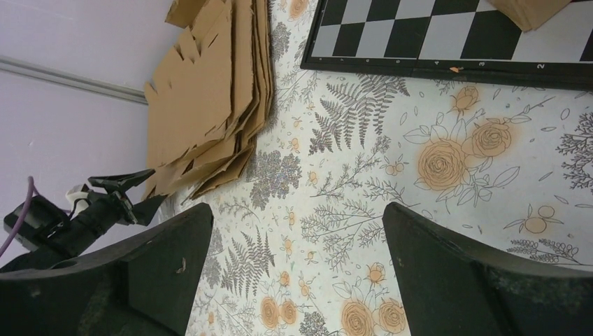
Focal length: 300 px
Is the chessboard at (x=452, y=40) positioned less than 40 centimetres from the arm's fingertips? Yes.
